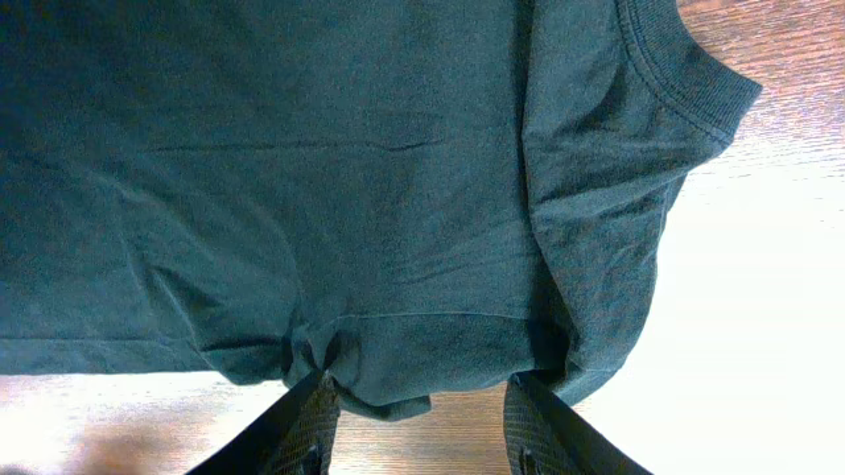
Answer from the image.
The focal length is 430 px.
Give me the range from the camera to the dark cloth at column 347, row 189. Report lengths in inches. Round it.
Around 10 inches.
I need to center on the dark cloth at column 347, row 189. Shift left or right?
Left.
